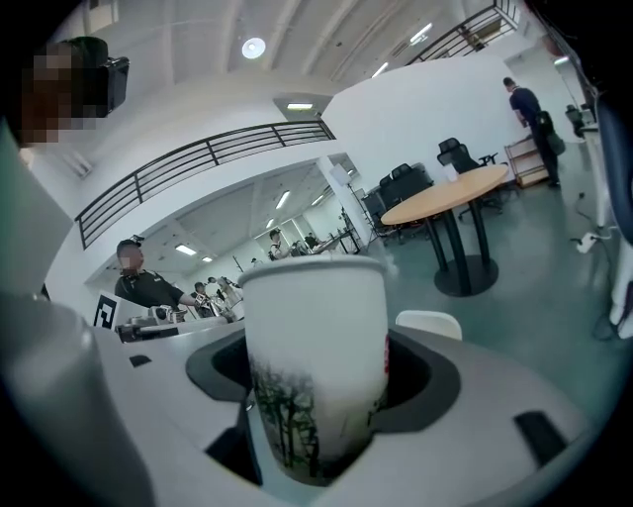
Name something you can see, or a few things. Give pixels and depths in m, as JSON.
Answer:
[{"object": "paper cup", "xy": [315, 355], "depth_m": 0.060}]

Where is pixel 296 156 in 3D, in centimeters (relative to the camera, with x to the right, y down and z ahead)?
(-46.0, -197.5, 279.1)

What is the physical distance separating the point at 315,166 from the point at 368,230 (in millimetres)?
2350

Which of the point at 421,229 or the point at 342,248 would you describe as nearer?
the point at 421,229

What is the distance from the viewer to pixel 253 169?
235.4 centimetres

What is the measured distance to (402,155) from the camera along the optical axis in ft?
8.11

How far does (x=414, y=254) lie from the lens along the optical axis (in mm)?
1757

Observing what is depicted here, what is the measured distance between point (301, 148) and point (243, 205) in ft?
6.82

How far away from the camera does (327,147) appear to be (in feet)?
10.62

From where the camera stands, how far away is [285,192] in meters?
4.00

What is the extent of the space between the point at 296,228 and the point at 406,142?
4845 mm

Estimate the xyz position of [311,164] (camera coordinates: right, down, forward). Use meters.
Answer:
(-0.194, -2.334, 3.680)

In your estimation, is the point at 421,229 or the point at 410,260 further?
the point at 421,229

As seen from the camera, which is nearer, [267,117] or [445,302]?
[445,302]

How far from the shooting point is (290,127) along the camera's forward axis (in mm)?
3048

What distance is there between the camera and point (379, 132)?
2.52 m

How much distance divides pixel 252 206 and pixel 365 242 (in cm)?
331.2

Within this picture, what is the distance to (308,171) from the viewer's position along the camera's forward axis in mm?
4042
